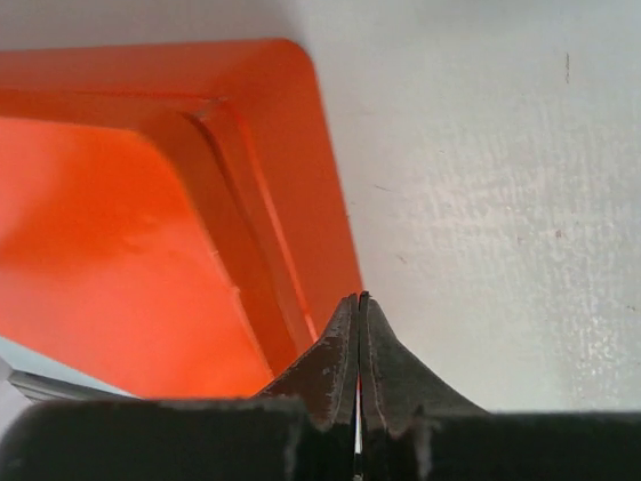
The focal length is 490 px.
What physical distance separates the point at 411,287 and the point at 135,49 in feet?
0.55

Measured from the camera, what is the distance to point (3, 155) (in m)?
0.20

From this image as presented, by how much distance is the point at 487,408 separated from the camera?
0.917ft

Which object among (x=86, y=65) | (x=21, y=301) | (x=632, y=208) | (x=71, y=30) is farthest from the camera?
(x=21, y=301)

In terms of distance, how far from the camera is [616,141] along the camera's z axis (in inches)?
6.12

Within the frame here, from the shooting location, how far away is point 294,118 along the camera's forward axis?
0.19 m

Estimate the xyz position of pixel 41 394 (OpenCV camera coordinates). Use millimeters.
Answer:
(-423, 236, 779)

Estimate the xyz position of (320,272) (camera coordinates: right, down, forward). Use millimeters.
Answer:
(1, 14, 217)

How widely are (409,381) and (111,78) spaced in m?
0.17

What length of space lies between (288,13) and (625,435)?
0.612ft

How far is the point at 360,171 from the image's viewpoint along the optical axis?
21.6 centimetres

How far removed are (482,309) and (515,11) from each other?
13.4 cm

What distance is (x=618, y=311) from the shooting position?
0.639 ft

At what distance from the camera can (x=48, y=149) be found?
7.01 inches

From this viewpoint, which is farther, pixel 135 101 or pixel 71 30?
pixel 71 30

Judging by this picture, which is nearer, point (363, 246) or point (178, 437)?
point (178, 437)

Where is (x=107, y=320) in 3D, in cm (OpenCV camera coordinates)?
(-10.6, 4.0, 25.6)

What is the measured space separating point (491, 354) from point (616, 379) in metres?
0.06

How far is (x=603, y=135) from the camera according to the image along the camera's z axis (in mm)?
156

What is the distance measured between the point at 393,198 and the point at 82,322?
0.18 metres

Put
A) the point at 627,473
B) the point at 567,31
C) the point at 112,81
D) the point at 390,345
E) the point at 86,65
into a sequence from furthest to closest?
1. the point at 86,65
2. the point at 112,81
3. the point at 567,31
4. the point at 390,345
5. the point at 627,473

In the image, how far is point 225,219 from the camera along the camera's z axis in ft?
0.55

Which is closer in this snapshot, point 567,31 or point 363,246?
point 567,31
